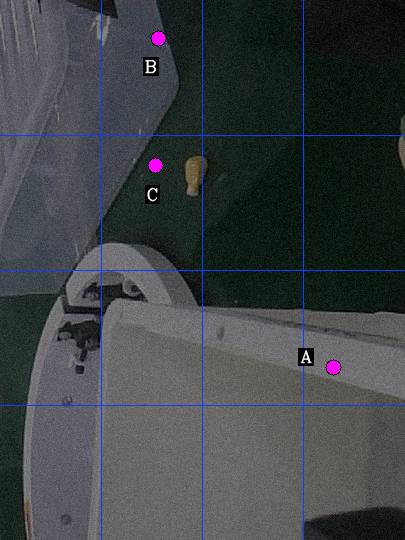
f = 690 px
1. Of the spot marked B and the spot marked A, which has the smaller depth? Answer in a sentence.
Of the spot marked B and the spot marked A, the one in front from the camera's view is the spot marked A.
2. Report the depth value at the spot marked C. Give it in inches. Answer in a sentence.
From where the picture was taken, the spot marked C is about 35.3 inches away.
